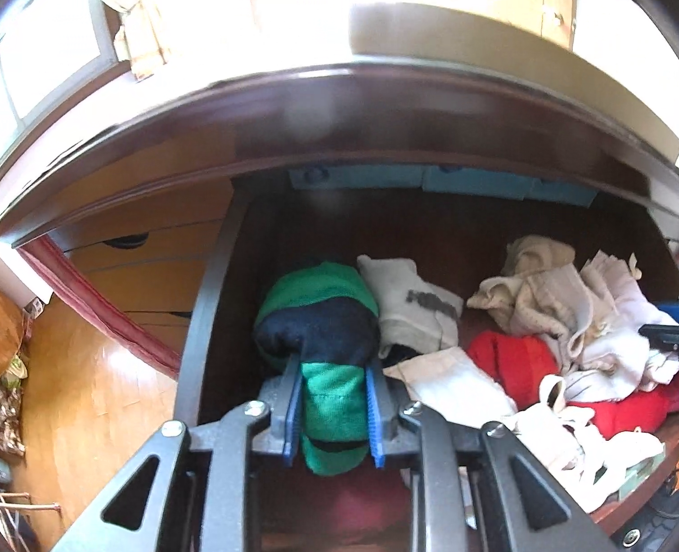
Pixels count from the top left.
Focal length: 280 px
Measured from the camera, the farther of the open drawer @ (216, 294) and the spot at (376, 367) is the open drawer @ (216, 294).
In camera coordinates, the spot at (170, 217) has a depth of 20.0 cm.
Given the spot at (442, 63) and the spot at (383, 353), the farther one from the lens is the spot at (383, 353).
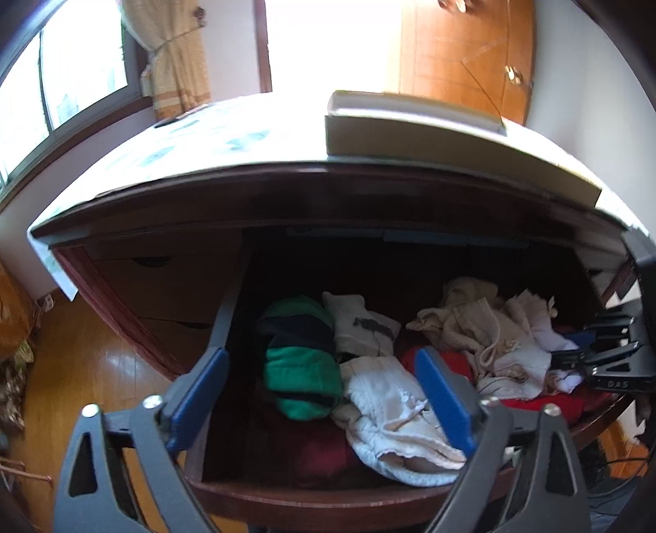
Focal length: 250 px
Measured from the camera, the farther of the spot at (524, 368) and the spot at (212, 121) is the spot at (212, 121).
In camera coordinates, the cloth-covered table @ (197, 135) has a depth of 24.4 cm.
Given the spot at (325, 70) and the spot at (413, 431), the farther one from the lens is the spot at (325, 70).
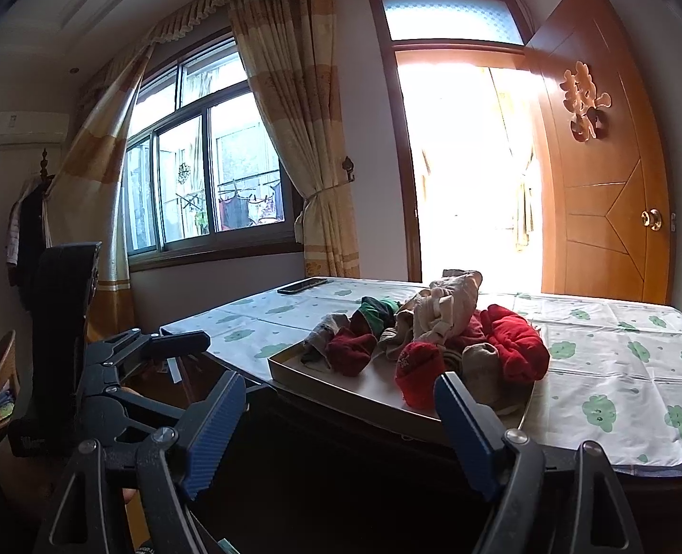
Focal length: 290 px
Measured from the camera, the farther of the shallow open drawer box @ (335, 392) and the spot at (269, 82) is the spot at (269, 82).
In camera coordinates, the spot at (332, 83) has a depth of 119.7 cm.
Given the spot at (302, 46) and the spot at (474, 93), the farther one from the lens is the spot at (474, 93).
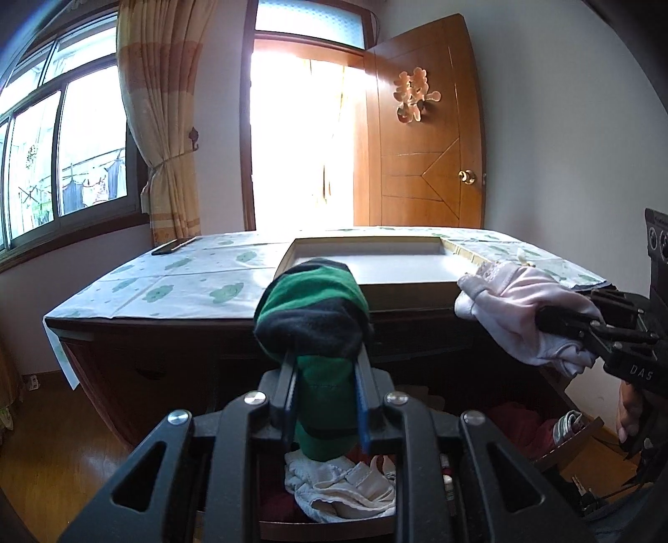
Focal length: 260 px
Measured from the camera, the farther of the dark phone @ (173, 247) and the spot at (374, 128) is the spot at (374, 128).
In camera coordinates, the shallow open cardboard box @ (368, 267) has a depth of 39.2 cm.
Given the pink garment @ (521, 301) and the wooden door @ (422, 138), the farther one from the lens is the wooden door.
